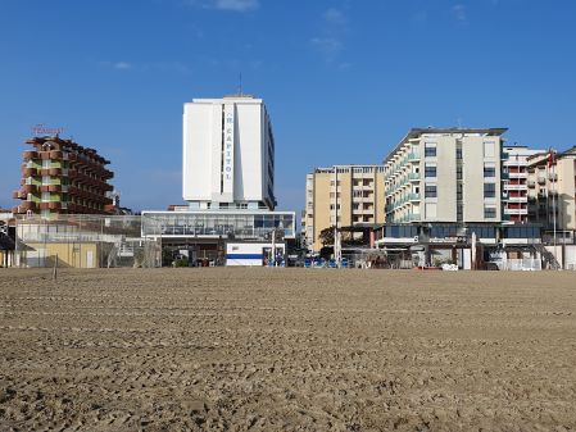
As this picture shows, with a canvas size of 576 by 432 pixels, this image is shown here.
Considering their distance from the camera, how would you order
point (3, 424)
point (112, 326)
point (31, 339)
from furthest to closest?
point (112, 326)
point (31, 339)
point (3, 424)

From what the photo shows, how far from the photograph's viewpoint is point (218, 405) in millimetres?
6451

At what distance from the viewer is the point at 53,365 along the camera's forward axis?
327 inches

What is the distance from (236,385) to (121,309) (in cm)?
960

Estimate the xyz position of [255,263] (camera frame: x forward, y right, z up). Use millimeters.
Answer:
(67458, -3507, -5194)

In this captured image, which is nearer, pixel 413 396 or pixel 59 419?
pixel 59 419

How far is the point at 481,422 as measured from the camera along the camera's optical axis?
6038mm

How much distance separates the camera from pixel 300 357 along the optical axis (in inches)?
370

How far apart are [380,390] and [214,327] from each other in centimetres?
607

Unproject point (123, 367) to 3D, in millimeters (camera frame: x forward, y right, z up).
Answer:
(8338, -2224, -2051)

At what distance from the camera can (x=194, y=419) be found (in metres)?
5.93

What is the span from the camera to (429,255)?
7712 cm

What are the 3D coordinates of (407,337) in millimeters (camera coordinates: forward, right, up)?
(11554, 2224, -2274)

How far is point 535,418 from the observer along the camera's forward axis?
6.20m

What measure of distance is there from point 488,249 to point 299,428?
78616 mm

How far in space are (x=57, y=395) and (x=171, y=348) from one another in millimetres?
3413

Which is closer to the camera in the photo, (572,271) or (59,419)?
(59,419)

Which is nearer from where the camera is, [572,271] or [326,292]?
[326,292]

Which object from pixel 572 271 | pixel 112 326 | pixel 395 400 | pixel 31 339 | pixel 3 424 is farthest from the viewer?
pixel 572 271

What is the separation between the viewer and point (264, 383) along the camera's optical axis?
7497 mm

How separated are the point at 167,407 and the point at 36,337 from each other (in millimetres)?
5547

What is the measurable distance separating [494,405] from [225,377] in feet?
10.6

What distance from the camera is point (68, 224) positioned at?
7427 cm
